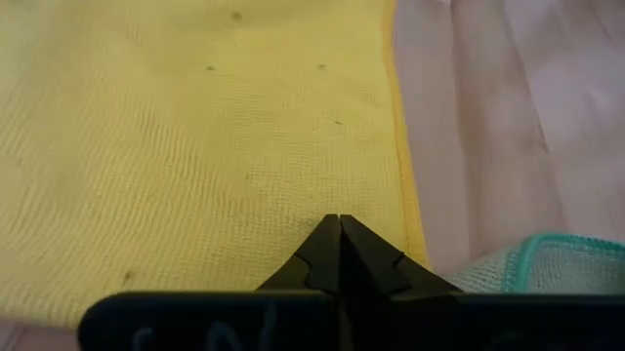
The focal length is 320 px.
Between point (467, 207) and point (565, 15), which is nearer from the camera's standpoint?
point (467, 207)

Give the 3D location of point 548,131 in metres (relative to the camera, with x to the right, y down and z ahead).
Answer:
(0.120, -0.025, 0.161)

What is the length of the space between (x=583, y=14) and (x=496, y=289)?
0.261 m

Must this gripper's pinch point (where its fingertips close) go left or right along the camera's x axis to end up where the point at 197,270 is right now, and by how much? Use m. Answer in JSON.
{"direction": "left", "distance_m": 0.044}

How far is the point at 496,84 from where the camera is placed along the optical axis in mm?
170

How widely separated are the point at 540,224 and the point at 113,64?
0.574 ft

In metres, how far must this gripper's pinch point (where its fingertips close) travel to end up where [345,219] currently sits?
0.011

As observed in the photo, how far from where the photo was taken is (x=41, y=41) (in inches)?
4.21

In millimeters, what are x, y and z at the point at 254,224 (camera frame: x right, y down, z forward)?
(-19, 14, 100)

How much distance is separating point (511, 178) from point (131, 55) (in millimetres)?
161

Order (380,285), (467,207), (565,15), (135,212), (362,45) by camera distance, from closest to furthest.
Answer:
(380,285)
(135,212)
(467,207)
(362,45)
(565,15)

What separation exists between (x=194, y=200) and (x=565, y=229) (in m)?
0.144

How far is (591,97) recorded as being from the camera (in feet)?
0.621

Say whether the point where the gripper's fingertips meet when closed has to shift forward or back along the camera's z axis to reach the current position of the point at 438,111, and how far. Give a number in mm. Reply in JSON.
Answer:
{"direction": "forward", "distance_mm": 34}

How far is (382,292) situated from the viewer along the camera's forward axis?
0.199 feet

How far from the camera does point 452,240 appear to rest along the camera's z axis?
11.3 centimetres

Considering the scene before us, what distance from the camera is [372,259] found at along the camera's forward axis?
0.236 ft

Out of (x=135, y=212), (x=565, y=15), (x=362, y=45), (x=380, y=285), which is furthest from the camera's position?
(x=565, y=15)

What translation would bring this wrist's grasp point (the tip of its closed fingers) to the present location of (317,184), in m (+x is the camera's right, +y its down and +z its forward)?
(-0.009, -0.017, 0.001)

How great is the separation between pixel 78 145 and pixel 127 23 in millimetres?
54

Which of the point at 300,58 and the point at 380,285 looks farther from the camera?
the point at 300,58

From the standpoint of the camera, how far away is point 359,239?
8.4 cm

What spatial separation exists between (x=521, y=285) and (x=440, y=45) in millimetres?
128

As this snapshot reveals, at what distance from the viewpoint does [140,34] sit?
0.119 m

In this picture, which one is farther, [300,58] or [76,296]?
[300,58]

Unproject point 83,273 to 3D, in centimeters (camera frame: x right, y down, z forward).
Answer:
(-6.2, 2.5, 8.4)

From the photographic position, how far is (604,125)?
17.8cm
